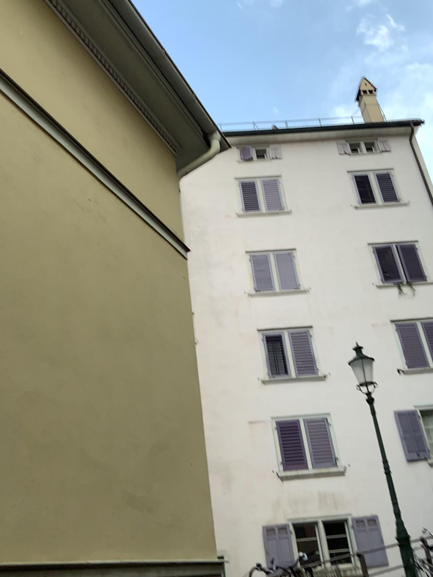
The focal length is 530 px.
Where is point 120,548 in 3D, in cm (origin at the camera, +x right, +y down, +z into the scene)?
(-58, 157, 318)

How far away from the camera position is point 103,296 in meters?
3.86

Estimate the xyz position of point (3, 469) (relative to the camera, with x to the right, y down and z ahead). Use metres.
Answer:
(-1.04, 0.88, 2.56)

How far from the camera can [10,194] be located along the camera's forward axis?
3.27m

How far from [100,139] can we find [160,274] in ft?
4.22

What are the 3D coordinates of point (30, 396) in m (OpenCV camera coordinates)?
(-1.01, 0.59, 2.89)

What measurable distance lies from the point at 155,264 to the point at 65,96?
62.3 inches

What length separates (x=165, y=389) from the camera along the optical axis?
4.32 m

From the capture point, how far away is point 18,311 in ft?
9.87

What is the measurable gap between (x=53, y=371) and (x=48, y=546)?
0.94m

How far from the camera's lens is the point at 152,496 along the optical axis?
3659mm

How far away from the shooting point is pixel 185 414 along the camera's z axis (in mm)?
4514

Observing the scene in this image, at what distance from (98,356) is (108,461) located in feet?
2.25

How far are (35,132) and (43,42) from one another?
98 centimetres

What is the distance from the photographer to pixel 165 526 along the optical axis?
146 inches

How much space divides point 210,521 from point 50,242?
2.61m

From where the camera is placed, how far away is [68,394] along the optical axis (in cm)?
318

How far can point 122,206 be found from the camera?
4.59 metres
